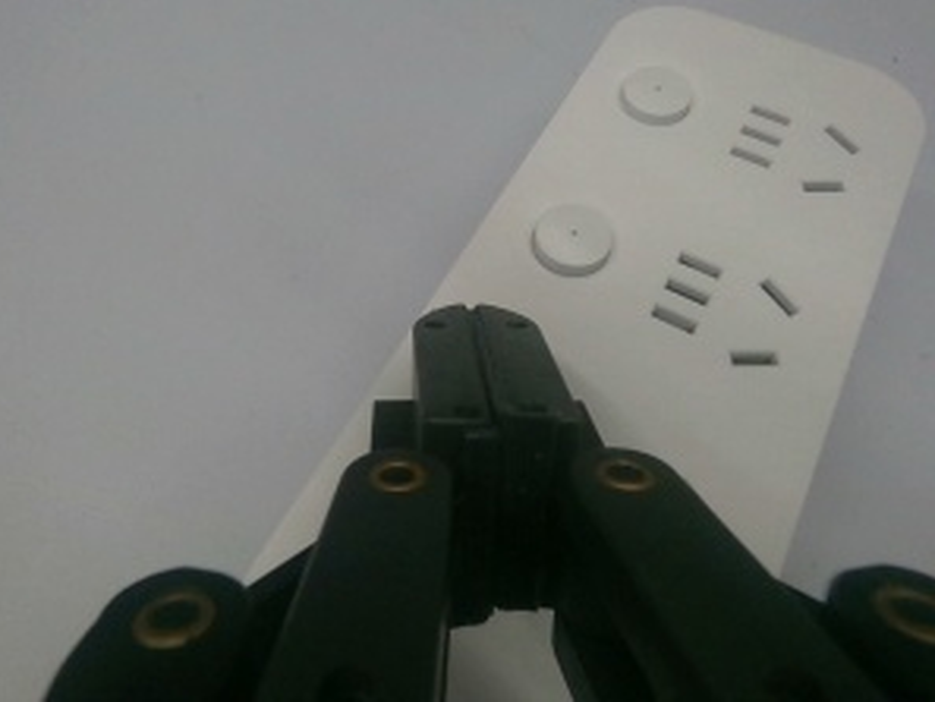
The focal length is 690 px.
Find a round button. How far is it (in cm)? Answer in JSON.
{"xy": [571, 237], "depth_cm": 12.4}
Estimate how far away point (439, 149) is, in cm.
17.8
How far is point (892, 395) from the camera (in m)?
0.143
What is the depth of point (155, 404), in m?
0.147
